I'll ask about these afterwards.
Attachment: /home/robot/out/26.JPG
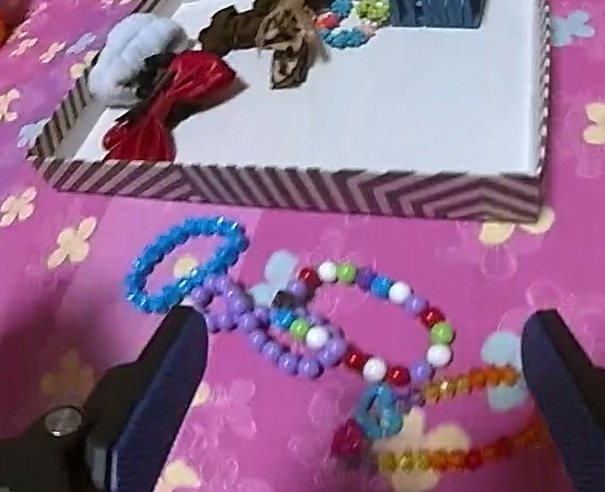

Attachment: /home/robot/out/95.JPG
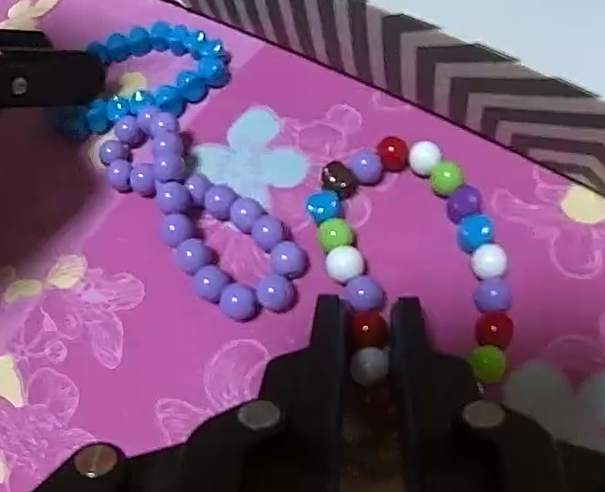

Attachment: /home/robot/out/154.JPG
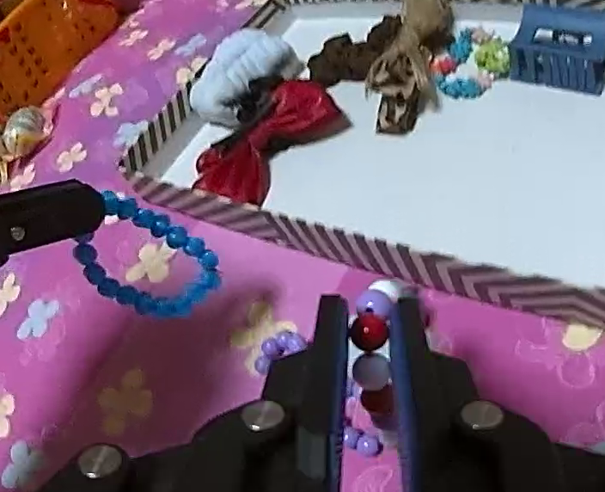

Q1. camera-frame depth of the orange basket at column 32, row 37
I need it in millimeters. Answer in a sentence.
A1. Looking through the camera, the orange basket at column 32, row 37 is about 559 millimeters away.

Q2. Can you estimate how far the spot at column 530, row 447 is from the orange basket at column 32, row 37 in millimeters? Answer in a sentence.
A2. A string stretched from the orange basket at column 32, row 37 to the spot at column 530, row 447 would measure 678 millimeters.

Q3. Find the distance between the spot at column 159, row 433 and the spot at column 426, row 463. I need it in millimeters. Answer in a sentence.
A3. In the real scene, the spot at column 159, row 433 and the spot at column 426, row 463 are separated by 214 millimeters, point to point.

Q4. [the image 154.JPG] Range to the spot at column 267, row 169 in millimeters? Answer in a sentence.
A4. The spot at column 267, row 169 appears at a camera distance of 340 millimeters.

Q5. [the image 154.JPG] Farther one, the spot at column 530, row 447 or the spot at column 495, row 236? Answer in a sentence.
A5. As for the spot at column 530, row 447 and the spot at column 495, row 236, the farther away is the spot at column 495, row 236.

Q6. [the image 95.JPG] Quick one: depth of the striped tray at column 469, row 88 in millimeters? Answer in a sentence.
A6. From where the picture was taken, the striped tray at column 469, row 88 is about 133 millimeters away.

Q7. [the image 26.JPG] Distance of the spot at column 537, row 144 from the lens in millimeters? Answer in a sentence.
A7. Seen from the camera, the spot at column 537, row 144 lies at a depth of 232 millimeters.

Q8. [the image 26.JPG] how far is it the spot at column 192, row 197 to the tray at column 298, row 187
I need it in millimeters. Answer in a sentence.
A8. As the crow flies, the spot at column 192, row 197 to the tray at column 298, row 187 is 76 millimeters.

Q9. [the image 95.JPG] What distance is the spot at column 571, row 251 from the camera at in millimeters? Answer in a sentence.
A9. The spot at column 571, row 251 is at a depth of 131 millimeters.

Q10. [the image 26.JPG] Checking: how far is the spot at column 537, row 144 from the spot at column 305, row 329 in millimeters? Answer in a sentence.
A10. The 3D distance between the spot at column 537, row 144 and the spot at column 305, row 329 comes to 140 millimeters.

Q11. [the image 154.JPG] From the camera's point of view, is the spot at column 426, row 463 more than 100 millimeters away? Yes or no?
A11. no

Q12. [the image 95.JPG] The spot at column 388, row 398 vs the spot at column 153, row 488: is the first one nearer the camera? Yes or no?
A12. no

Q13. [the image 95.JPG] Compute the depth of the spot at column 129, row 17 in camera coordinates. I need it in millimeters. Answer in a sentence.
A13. The estimated depth of the spot at column 129, row 17 from the camera is 199 millimeters.

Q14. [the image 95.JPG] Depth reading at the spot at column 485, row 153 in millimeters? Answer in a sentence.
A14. Seen from the camera, the spot at column 485, row 153 lies at a depth of 148 millimeters.

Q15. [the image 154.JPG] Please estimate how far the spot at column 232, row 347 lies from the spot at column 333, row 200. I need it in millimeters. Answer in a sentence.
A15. The distance separating the spot at column 232, row 347 and the spot at column 333, row 200 is roughly 101 millimeters.

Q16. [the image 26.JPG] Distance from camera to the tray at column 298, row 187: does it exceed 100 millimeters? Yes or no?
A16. yes

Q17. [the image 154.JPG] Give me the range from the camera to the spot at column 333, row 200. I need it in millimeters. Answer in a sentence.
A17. Measured from the camera, the spot at column 333, row 200 is 302 millimeters away.

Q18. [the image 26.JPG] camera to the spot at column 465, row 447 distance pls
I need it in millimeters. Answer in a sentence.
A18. The z-distance from the camera to the spot at column 465, row 447 is 184 millimeters.

